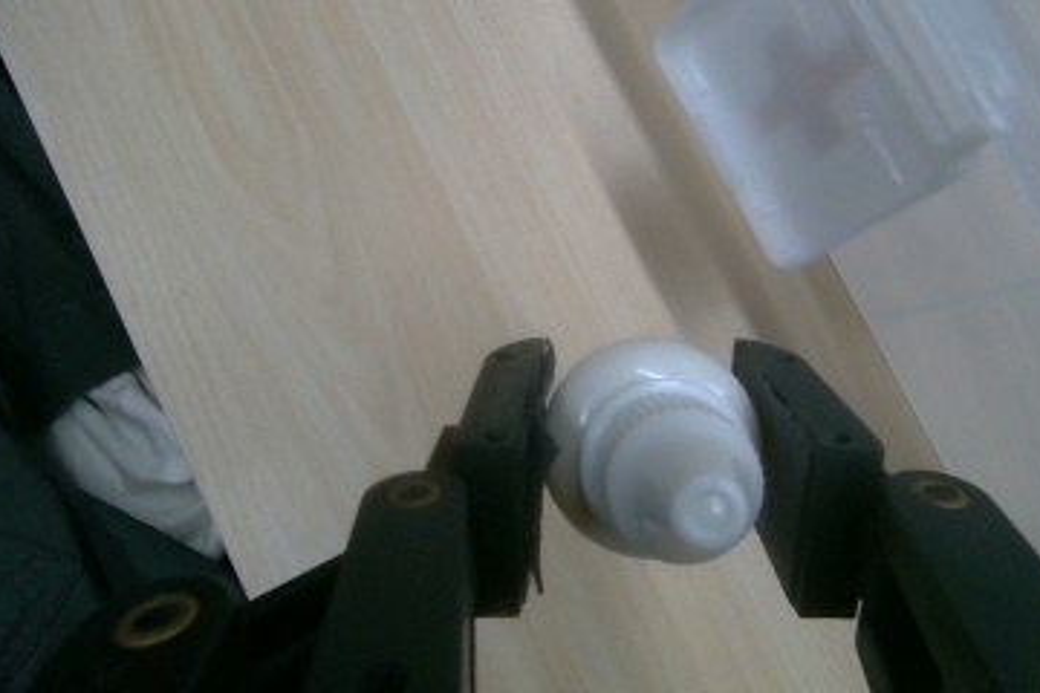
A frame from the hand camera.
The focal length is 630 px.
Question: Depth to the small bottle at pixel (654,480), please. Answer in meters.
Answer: 0.073

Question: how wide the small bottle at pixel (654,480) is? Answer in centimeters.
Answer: 2.5

